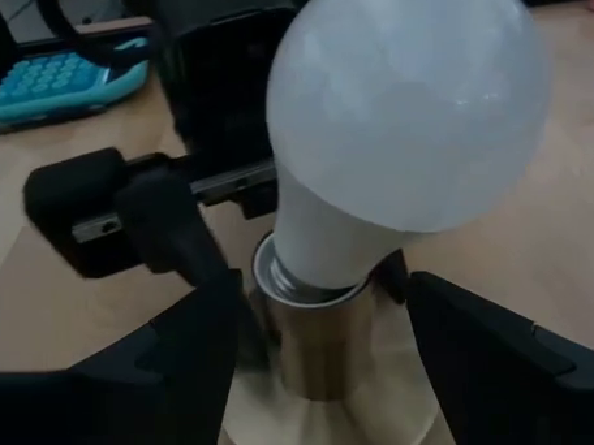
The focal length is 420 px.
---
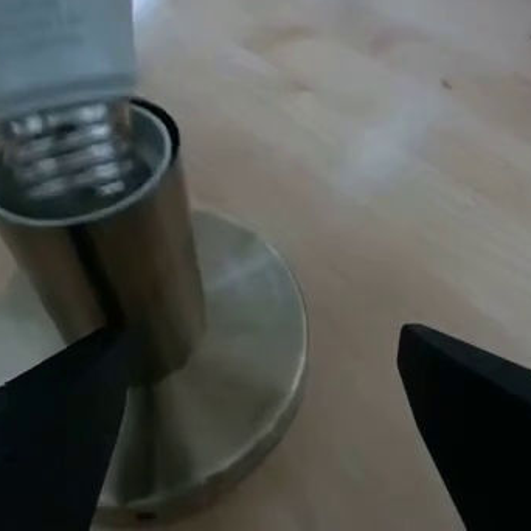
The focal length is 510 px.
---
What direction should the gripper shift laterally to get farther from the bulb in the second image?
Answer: right
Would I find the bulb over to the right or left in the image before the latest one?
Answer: right
